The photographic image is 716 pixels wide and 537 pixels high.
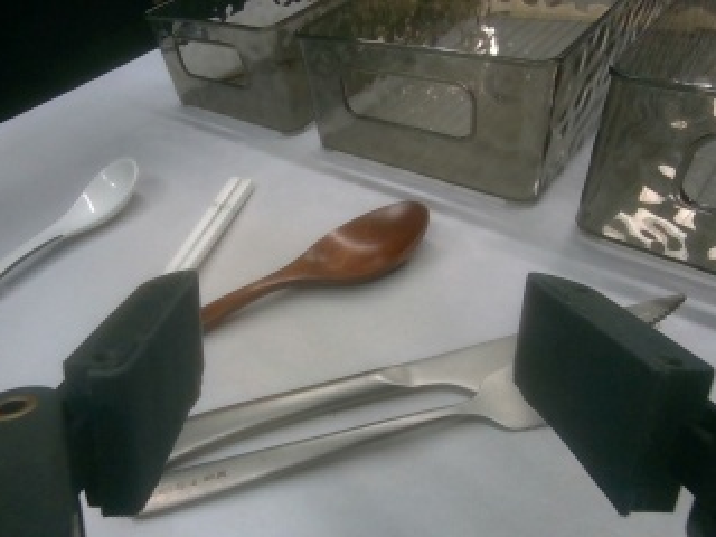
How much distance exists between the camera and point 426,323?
0.215 metres

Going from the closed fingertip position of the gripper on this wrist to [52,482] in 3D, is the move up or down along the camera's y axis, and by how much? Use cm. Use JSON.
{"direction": "down", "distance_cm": 1.6}

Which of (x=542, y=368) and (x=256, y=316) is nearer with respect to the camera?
(x=542, y=368)

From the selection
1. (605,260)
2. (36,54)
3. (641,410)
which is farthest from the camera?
(36,54)

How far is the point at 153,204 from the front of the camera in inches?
12.25

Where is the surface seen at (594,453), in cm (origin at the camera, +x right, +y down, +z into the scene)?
(3.8, 3.0, 8.1)

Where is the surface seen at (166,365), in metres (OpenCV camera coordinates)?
(-0.031, 0.016, 0.077)

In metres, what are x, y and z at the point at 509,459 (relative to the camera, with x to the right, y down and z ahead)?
(0.051, 0.065, 0.169)

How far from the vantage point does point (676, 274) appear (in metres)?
0.217

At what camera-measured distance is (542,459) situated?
0.168 m

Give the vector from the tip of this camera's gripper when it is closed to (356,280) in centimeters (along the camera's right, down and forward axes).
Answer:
(0.0, -0.1, 12.5)

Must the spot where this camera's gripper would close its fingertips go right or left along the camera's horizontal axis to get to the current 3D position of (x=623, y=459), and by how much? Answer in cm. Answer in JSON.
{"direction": "right", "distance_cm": 4.0}

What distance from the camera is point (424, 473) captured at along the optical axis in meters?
0.168

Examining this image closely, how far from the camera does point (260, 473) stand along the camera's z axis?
171 mm

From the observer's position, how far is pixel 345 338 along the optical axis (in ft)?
0.701

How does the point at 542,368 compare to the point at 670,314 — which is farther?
the point at 670,314

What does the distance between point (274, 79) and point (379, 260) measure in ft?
0.554

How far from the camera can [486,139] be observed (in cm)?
24.7

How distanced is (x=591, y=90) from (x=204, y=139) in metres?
0.260

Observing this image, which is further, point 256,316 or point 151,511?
point 256,316

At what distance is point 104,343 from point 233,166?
281 mm

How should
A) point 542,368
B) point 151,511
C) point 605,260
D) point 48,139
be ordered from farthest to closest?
point 48,139 > point 605,260 > point 151,511 > point 542,368

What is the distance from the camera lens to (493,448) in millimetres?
172

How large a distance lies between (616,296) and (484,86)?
109mm

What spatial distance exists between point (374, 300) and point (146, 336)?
0.533ft

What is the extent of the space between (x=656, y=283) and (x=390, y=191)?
0.139m

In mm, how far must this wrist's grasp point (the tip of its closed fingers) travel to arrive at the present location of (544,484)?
101
